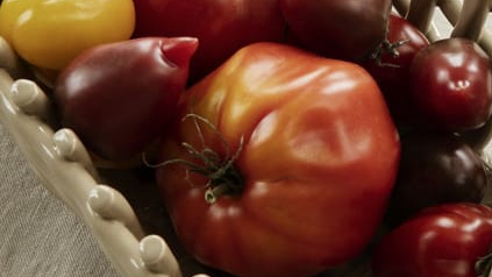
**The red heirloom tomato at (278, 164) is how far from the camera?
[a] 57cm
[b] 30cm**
a

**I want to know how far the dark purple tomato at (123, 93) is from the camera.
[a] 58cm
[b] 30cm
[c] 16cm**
a

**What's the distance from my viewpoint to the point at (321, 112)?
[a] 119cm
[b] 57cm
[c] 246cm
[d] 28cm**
b

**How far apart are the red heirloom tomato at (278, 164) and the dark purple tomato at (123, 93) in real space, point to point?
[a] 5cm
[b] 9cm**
a

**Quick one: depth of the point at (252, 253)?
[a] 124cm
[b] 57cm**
b

